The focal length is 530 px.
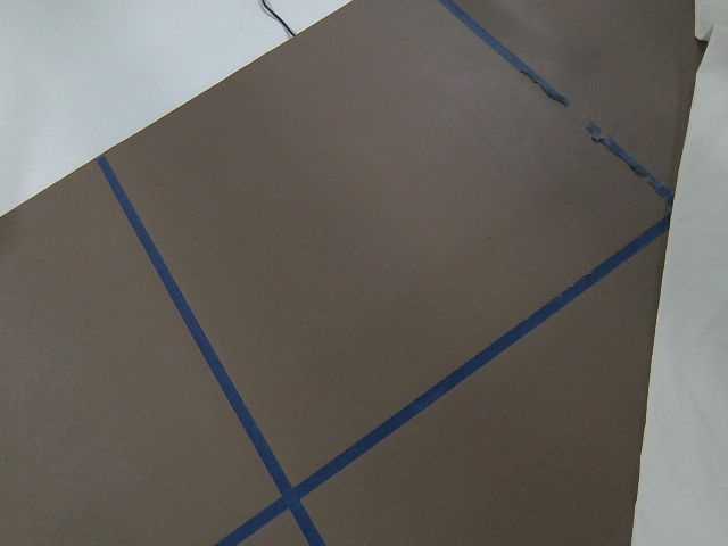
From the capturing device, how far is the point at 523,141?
0.50 metres

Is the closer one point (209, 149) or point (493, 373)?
point (493, 373)

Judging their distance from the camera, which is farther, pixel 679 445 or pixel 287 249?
pixel 287 249

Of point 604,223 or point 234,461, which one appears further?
point 604,223

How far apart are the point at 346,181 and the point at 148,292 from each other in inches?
8.33

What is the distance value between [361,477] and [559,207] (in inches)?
11.12

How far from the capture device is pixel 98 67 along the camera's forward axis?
2.464 ft

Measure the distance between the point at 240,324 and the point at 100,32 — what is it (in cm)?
58.1

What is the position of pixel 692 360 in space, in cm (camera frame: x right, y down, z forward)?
(25.1, 6.4, 40.4)

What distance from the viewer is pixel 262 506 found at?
406 mm

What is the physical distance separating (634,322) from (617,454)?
4.09 inches

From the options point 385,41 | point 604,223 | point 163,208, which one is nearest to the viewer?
point 604,223

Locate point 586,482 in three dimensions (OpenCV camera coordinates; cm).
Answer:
(16.1, 15.0, 38.3)

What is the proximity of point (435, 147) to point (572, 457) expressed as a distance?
0.29 m

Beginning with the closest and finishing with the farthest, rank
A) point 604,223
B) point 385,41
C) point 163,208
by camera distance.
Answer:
point 604,223, point 163,208, point 385,41

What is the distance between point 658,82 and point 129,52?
0.68m

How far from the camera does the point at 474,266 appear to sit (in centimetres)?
45.6

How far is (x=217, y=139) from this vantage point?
54.5 centimetres

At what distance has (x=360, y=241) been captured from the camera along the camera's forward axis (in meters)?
0.48

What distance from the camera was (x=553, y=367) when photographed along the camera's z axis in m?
0.42

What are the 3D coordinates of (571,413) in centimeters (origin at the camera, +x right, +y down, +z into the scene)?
(15.7, 10.4, 40.2)

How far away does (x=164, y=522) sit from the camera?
16.17 inches

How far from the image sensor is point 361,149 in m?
0.52
